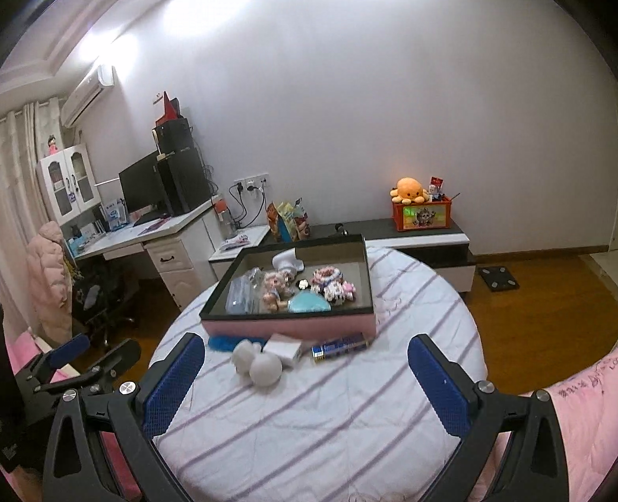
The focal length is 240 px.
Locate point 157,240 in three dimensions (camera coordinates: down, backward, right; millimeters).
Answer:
(-68, -1162, -836)

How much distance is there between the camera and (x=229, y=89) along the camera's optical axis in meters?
1.21

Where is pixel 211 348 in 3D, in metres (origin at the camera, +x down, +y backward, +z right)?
(0.162, -0.362, -0.164)

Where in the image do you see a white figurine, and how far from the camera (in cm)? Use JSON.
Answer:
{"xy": [258, 362], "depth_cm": 28.6}

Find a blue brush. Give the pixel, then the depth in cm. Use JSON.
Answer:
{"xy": [222, 342], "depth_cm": 35.8}

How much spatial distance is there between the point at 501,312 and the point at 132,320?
104.08 inches

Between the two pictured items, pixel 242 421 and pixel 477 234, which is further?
pixel 477 234

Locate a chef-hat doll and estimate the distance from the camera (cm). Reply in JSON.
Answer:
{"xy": [278, 287], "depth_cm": 43.6}

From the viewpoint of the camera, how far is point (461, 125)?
110.4 cm

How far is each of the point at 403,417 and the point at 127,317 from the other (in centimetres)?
216.7

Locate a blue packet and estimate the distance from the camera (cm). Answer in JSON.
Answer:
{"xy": [341, 347], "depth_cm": 31.4}

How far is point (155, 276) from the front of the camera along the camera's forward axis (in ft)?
6.91

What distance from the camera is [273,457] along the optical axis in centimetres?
19.2

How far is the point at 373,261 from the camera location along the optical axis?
0.50 m

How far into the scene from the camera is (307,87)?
1.17m

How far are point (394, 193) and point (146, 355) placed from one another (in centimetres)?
189.0

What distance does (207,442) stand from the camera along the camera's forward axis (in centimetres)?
21.1

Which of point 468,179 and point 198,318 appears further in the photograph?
point 468,179

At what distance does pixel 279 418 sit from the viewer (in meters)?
0.24

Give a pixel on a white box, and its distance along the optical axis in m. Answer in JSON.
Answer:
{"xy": [284, 349], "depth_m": 0.320}

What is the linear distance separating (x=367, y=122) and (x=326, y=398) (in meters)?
1.36
